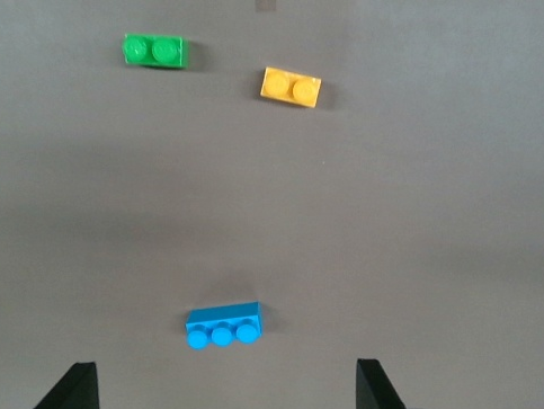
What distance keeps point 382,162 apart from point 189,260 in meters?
0.275

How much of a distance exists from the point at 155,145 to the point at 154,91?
0.065 m

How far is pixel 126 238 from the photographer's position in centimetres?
56.2

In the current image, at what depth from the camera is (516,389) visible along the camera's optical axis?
0.621 meters

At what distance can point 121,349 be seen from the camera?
60.6 centimetres

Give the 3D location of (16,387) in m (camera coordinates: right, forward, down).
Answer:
(-0.375, 0.622, 0.268)

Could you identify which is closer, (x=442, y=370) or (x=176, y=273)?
(x=176, y=273)

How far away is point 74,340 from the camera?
602mm

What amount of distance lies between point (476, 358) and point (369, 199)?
27.7 cm

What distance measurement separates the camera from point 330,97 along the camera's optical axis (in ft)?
1.702

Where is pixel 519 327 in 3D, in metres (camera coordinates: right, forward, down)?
(0.333, 0.596, 0.165)

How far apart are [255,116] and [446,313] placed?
364 millimetres

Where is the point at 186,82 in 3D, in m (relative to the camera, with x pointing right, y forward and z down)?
(-0.102, 0.514, -0.144)

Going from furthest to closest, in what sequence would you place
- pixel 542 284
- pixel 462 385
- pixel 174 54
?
pixel 462 385 > pixel 542 284 > pixel 174 54

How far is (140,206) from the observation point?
1.810 feet

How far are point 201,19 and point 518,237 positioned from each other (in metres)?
0.474

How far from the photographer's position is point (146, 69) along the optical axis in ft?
1.670

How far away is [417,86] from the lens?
1.692ft

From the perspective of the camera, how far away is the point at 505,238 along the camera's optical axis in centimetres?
56.3

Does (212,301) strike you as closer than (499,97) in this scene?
No

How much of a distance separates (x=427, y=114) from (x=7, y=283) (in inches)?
23.19

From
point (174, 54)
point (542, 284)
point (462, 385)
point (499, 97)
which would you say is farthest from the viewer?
point (462, 385)
